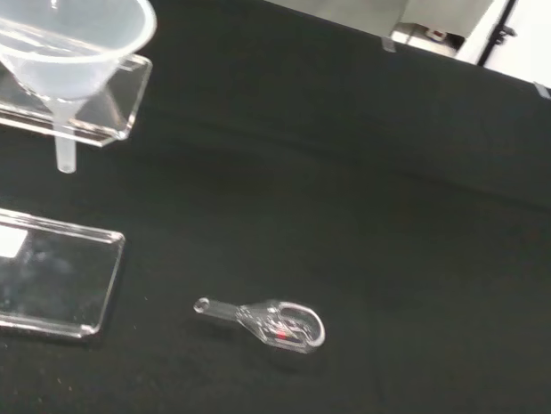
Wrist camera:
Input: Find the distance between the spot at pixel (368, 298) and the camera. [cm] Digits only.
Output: 50.4
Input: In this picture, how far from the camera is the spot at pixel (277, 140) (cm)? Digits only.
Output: 62.0
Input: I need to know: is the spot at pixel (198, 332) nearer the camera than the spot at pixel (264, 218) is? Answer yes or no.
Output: yes
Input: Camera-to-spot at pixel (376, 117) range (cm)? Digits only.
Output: 71.7
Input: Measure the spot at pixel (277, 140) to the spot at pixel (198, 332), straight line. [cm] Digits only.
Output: 26.8
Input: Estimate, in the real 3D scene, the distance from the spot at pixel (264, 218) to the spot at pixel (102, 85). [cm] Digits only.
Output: 26.4
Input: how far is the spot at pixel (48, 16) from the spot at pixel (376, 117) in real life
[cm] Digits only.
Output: 47.9
